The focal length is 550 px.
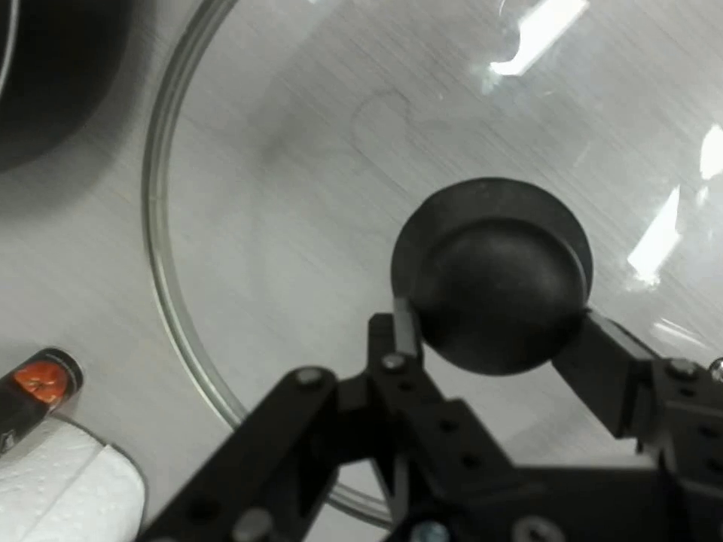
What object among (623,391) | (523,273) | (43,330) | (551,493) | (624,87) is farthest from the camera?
(43,330)

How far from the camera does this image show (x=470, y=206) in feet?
0.556

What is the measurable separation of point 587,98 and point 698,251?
10.6 cm

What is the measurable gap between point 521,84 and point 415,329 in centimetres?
19.4

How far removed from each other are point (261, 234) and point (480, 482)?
28.2cm

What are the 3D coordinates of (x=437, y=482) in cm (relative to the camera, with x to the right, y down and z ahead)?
(1.2, 3.3, 8.5)

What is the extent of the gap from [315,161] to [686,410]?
25.7cm

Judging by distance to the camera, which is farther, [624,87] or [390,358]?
[624,87]

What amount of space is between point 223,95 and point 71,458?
28.3 centimetres

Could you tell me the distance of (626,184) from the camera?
0.293 m

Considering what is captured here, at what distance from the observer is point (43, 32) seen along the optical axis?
240 mm

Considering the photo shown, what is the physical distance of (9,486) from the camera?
0.372 meters

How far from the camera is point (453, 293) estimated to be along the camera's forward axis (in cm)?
16.3

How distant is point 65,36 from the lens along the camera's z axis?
0.838ft

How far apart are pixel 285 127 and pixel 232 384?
0.601ft

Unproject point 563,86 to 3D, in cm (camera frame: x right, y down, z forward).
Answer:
(10.5, -9.6, 28.3)

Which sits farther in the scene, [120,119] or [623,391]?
[120,119]

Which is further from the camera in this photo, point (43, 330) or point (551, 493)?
point (43, 330)

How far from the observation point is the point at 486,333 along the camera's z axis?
0.164 m

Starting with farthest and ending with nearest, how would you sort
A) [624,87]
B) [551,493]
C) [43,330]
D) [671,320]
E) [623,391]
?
1. [43,330]
2. [671,320]
3. [624,87]
4. [623,391]
5. [551,493]

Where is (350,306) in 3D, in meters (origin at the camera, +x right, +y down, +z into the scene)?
(-0.007, 0.023, 0.352)

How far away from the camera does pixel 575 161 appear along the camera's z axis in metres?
0.294

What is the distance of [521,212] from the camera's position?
0.164 metres
